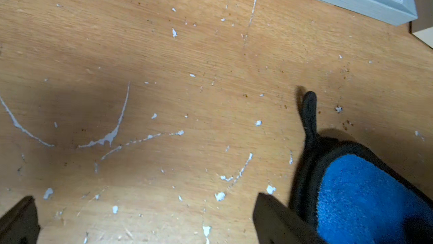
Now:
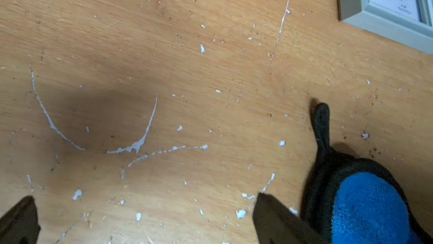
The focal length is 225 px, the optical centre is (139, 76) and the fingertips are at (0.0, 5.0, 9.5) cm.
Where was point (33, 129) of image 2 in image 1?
out of view
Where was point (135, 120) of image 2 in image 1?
[107, 111]
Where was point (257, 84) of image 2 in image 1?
[232, 65]
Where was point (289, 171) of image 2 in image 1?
[266, 149]
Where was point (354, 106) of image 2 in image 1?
[327, 81]
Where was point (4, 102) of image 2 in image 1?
out of view
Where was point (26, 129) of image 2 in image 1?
out of view
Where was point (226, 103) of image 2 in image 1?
[200, 86]
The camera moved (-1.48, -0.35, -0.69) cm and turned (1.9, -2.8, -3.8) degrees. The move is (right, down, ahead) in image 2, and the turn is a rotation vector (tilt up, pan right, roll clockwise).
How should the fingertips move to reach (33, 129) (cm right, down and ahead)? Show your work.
Same point in image 1: out of view, so can't triangulate
Depth ≈ 15.8 cm
Right of the camera ≈ -7.4 cm
Down from the camera ≈ 3.5 cm
From the fingertips = (right, down, depth) - fingertips = (-7.4, 3.5, 15.8) - (0.0, 5.0, 9.5) = (-7.4, -1.5, 6.3) cm
Between the fingers? no
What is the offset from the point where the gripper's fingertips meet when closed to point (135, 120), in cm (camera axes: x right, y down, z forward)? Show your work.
Same point in image 1: (107, 111)
Lens distortion: small
Corrected for the turn = (107, 111) rotated by (-1.9, 2.8, 3.8) degrees = (116, 117)
Parallax in x = 116 - 135 = -19 px
Pixels from centre = 116 - 139 = -23 px
Depth = (focal length * move right - pixels from centre * move ahead) / parallax = (225 * (-1.48) - (-23) * (-0.69)) / (-19) = (-333 - 15.87) / (-19) = -348.87 / (-19) = 18.4 cm
Right of the camera ≈ -0.3 cm
Down from the camera ≈ 3.4 cm
From the fingertips = (right, down, depth) - fingertips = (-0.3, 3.4, 18.4) - (0.0, 5.0, 9.5) = (-0.3, -1.6, 8.9) cm
Between the fingers? no
